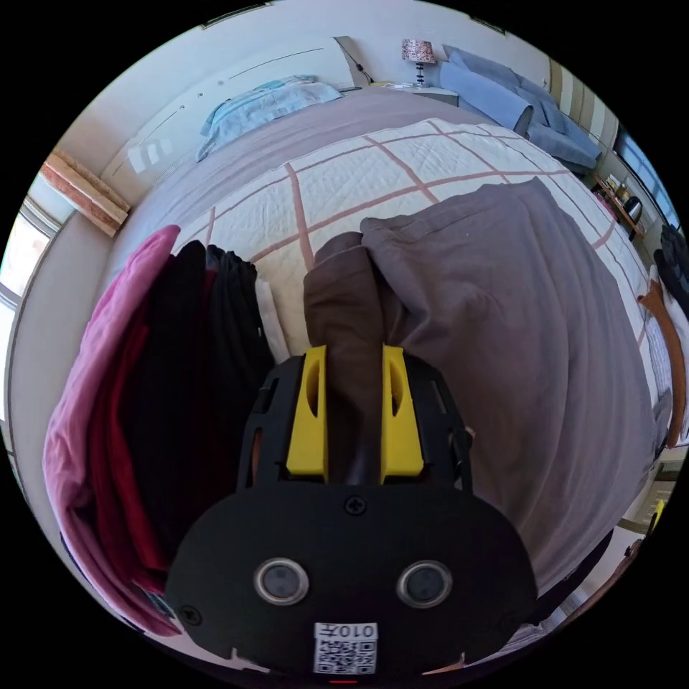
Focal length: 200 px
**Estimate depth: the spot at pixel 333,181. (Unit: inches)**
Close to 10.6 in.

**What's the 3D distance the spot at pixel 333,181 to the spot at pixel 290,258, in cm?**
My estimate is 17.9 cm.

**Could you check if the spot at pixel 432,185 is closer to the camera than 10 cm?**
no

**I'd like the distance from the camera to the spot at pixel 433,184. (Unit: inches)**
Looks like 9.1 in.

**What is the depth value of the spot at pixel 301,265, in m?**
Estimated at 0.230 m.

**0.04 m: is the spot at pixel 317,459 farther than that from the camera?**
yes

